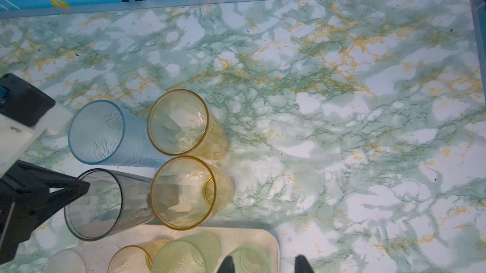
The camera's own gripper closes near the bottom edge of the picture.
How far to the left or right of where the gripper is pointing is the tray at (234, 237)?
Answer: 4.8 cm left
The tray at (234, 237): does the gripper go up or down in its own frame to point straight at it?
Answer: Down
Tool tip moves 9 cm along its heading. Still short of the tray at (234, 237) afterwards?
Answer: Yes
